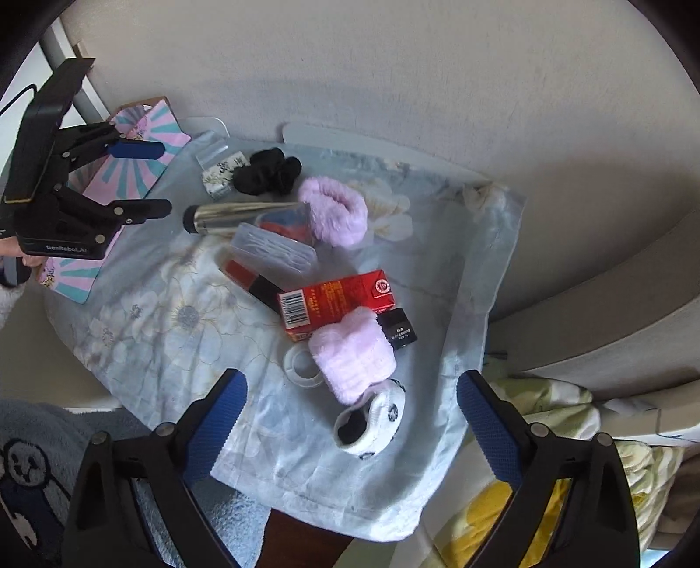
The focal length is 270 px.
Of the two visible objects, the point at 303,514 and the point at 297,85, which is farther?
the point at 297,85

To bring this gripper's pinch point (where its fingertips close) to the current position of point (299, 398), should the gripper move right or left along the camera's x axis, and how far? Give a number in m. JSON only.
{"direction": "left", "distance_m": 0.043}

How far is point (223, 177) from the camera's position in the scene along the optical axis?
26.9 cm

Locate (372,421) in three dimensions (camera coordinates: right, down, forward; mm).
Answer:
(16, 88, 172)

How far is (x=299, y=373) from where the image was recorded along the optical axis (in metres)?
0.215

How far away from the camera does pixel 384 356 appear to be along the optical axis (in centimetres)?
17.8

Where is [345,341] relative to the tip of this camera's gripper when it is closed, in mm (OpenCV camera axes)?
(-3, -7, 36)

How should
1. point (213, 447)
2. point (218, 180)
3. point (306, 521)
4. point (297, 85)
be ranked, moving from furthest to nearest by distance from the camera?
point (218, 180)
point (297, 85)
point (306, 521)
point (213, 447)

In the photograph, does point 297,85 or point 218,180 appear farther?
point 218,180

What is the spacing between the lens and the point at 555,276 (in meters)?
0.305

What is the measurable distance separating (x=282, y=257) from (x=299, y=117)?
7.25 inches

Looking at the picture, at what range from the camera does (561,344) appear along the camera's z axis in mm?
272

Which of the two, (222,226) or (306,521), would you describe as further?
(222,226)

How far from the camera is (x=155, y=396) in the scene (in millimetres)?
204

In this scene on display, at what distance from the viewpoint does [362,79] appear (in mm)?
195

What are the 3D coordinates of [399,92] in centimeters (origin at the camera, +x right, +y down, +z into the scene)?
(4.6, -18.9, 19.5)

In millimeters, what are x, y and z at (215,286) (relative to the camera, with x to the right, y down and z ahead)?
(-131, -8, 241)

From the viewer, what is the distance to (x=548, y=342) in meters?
0.301

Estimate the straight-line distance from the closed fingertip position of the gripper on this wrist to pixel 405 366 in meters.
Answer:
0.102

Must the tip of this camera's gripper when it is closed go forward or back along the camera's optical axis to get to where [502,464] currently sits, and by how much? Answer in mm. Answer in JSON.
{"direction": "back", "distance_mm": 67}

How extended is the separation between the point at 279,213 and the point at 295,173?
0.237 feet

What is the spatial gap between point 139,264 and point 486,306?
0.367 m

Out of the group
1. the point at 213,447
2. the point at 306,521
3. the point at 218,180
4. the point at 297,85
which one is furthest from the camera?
the point at 218,180

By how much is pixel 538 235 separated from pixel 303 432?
33.8cm

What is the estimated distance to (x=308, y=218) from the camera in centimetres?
22.8

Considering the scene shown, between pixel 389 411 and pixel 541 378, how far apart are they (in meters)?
0.299

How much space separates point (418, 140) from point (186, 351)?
1.024 ft
